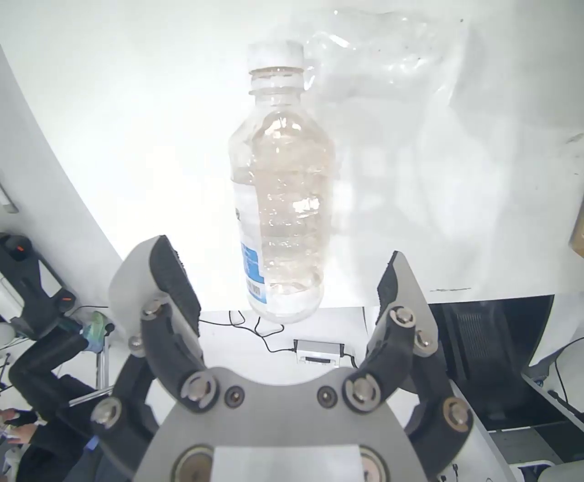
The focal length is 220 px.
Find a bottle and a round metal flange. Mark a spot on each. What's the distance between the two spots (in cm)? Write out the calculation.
Bottle: at (280, 221), depth ≈ 13.2 cm
Round metal flange: at (193, 466), depth ≈ 4.5 cm
Offset in the image plane ≈ 6.6 cm
Depth offset = 13.2 - 4.5 = 8.7 cm
Straight-line distance = √(offset in the image plane² + depth offset²) = √(6.6² + 8.7²) = 10.9 cm
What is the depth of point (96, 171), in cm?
20.5
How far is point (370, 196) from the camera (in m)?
0.175
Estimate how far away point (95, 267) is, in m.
1.203
